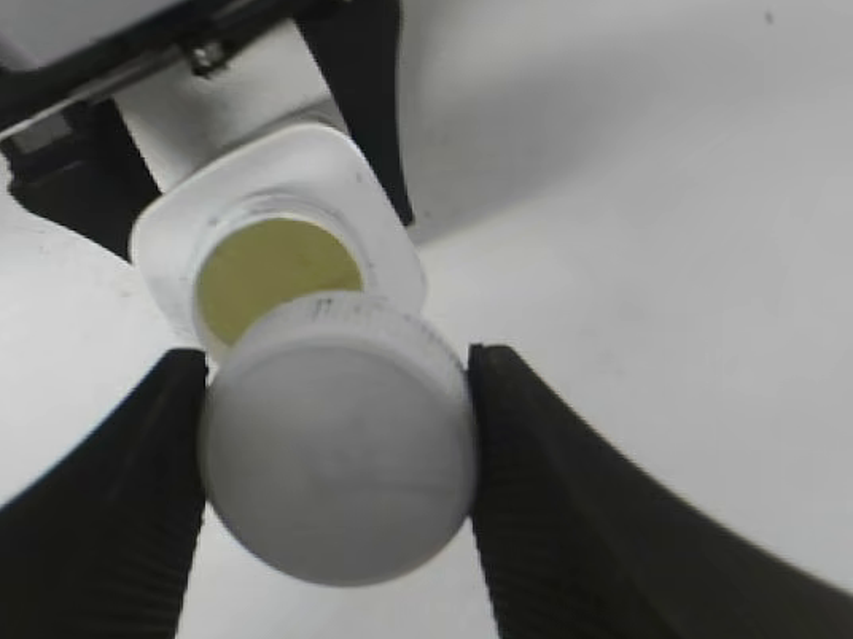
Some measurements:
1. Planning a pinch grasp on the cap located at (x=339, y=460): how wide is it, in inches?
1.4 inches
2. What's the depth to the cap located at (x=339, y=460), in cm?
10.2 centimeters
